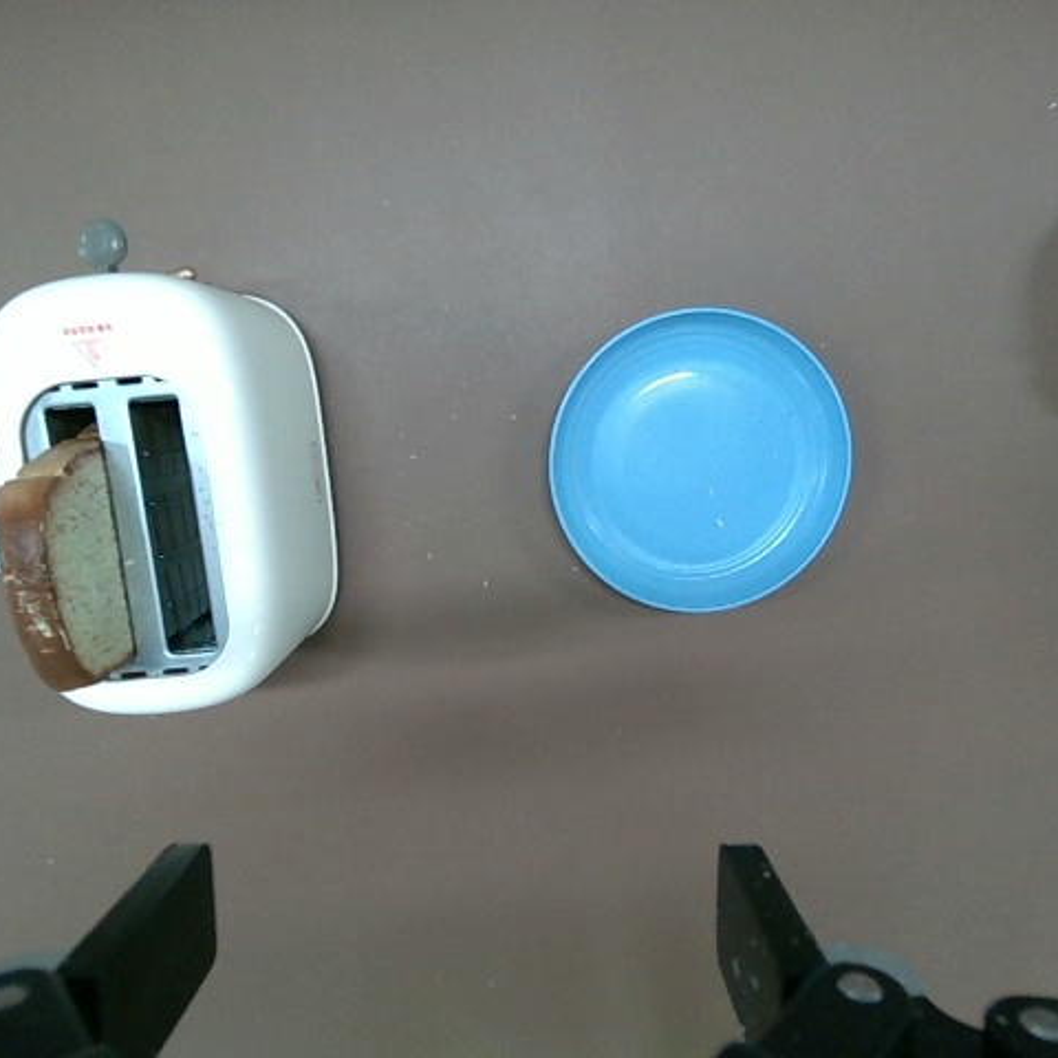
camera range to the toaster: 41cm
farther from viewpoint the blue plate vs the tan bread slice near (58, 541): The blue plate
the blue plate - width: 20cm
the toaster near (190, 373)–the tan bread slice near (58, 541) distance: 10cm
